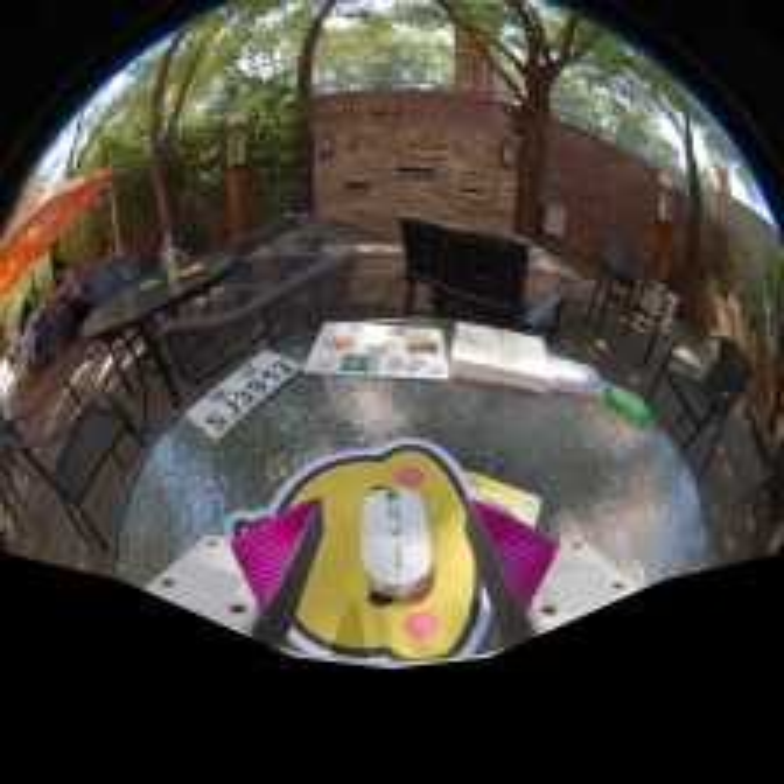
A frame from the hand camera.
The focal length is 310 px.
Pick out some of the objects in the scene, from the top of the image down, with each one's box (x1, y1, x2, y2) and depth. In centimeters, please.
1. black wooden chair: [399, 214, 567, 343]; 90.5 cm
2. black metal chair: [224, 214, 329, 301]; 201.5 cm
3. black metal chair: [584, 238, 668, 368]; 193.6 cm
4. black metal chair: [161, 248, 357, 385]; 67.3 cm
5. sticker sheet: [304, 322, 448, 382]; 48.9 cm
6. black patio table: [112, 371, 710, 588]; 29.0 cm
7. green plastic package: [606, 385, 651, 424]; 37.7 cm
8. yellow mouse pad: [224, 438, 490, 662]; 19.1 cm
9. white computer mouse: [360, 490, 434, 595]; 21.1 cm

